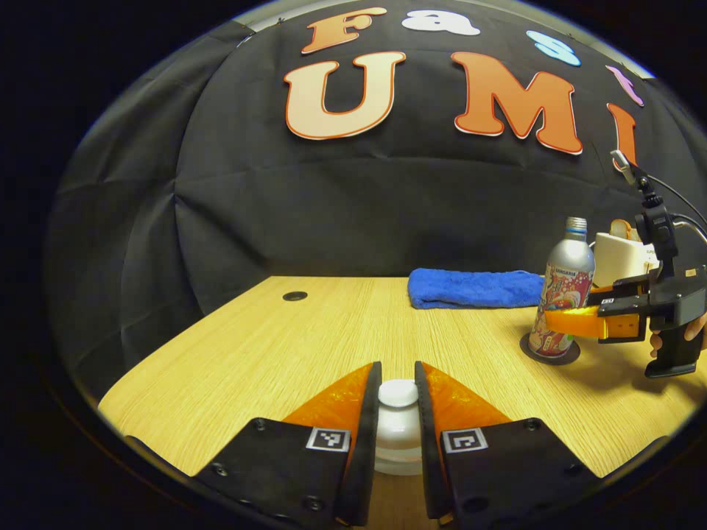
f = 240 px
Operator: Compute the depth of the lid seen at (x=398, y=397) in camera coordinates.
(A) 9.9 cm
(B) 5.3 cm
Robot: A
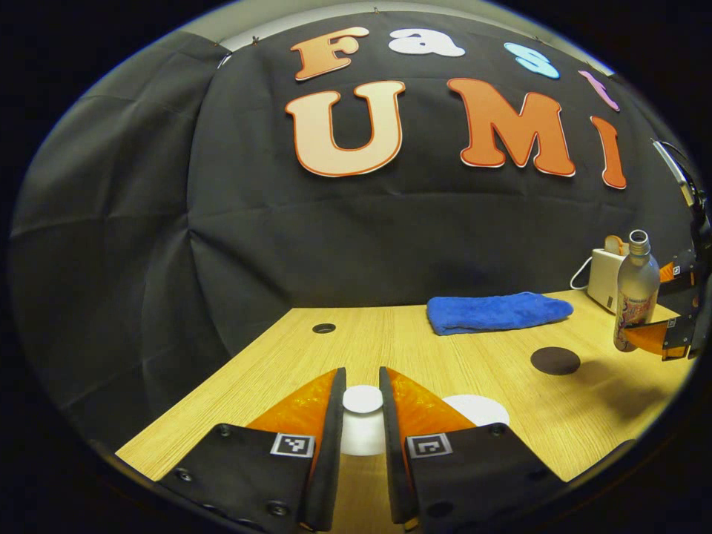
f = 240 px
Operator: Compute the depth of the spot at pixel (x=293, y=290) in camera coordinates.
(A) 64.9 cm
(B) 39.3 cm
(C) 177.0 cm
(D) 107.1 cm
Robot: A
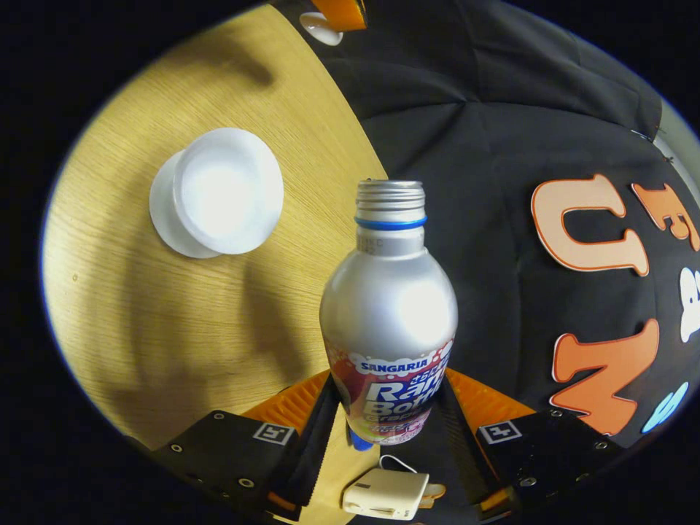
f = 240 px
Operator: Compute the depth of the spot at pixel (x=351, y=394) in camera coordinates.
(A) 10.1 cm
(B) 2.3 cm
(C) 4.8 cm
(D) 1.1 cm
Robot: A
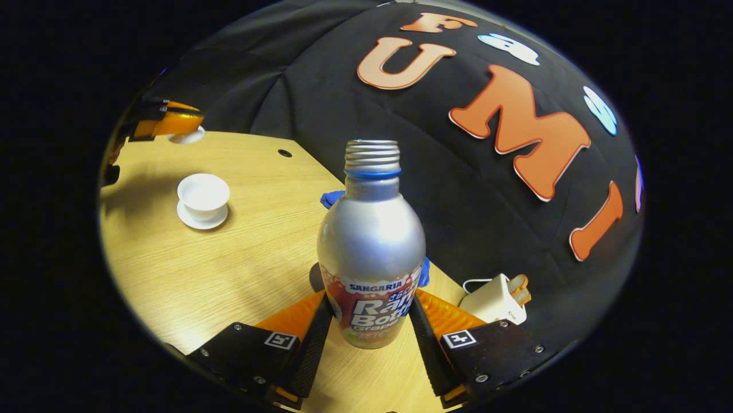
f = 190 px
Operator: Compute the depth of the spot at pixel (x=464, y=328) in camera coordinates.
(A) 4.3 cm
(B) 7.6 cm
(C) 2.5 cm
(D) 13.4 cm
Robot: B
